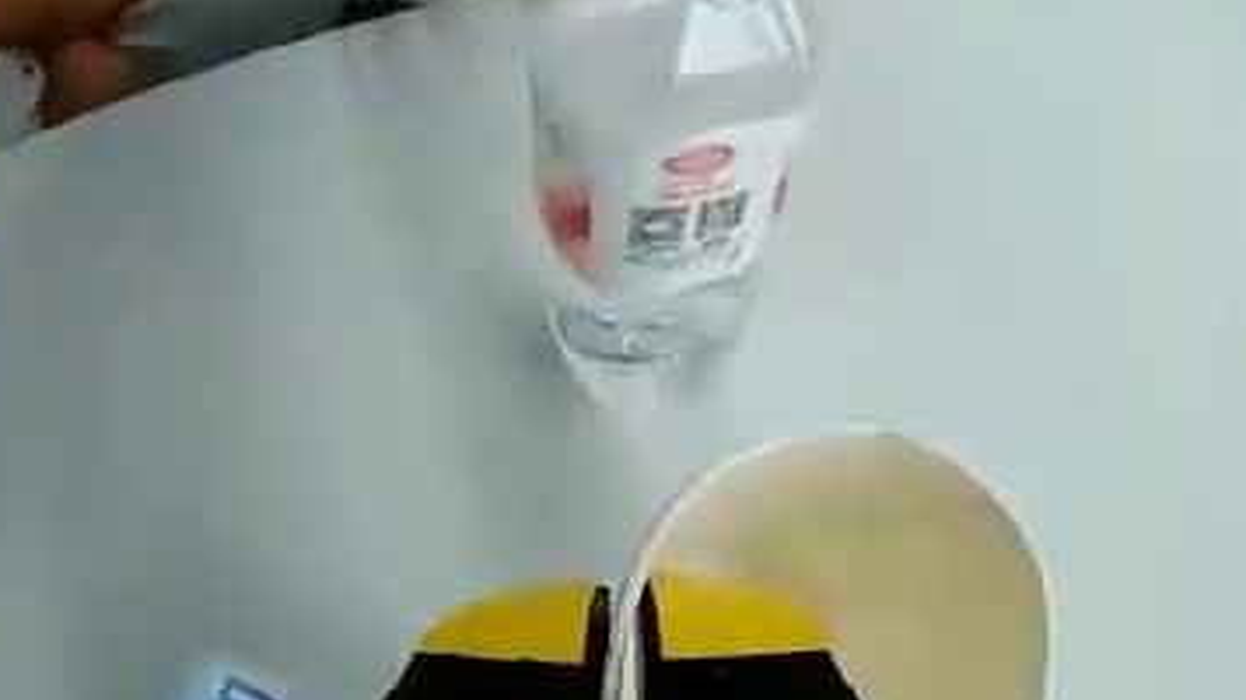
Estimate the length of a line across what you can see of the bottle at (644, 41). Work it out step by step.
Actual span ~ 5.2 cm
Opposite edges: (526, 48), (809, 33)
Apparent span = sqrt((809 - 526)**2 + (48 - 33)**2) = 283 px
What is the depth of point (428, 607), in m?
0.171
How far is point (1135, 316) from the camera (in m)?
0.231
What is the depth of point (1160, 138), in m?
0.301
